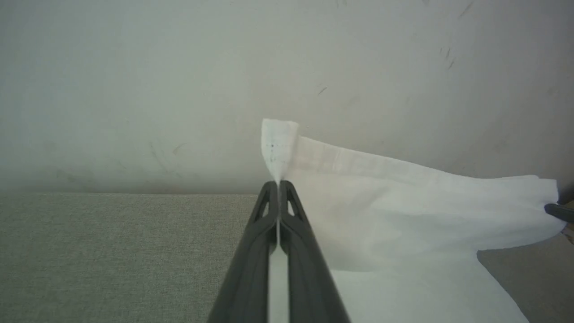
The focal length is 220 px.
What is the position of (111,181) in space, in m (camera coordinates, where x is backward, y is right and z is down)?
(-0.373, -0.301, 0.047)

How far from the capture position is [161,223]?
0.248 metres

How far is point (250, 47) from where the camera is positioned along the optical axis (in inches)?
9.92

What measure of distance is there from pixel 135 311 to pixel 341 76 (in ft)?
1.083

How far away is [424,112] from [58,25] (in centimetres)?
47.4

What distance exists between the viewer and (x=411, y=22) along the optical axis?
25.2 cm

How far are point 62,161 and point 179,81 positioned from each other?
9.74 inches

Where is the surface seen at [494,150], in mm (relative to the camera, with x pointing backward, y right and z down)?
(-416, 408, -10)

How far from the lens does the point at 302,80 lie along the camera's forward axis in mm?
285

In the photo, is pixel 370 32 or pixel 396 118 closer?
pixel 370 32

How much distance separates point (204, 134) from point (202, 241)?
0.507 feet

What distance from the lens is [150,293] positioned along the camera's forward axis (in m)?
0.195

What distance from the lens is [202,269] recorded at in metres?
0.219

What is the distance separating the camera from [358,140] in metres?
0.365

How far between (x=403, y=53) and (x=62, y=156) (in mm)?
512

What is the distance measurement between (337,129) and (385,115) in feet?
0.248

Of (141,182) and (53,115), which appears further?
(141,182)

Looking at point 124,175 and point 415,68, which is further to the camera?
point 124,175

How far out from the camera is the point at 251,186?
420mm

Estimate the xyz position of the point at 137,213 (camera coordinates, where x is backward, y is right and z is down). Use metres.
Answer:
(-0.252, -0.172, 0.068)

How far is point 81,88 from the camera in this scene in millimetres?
259
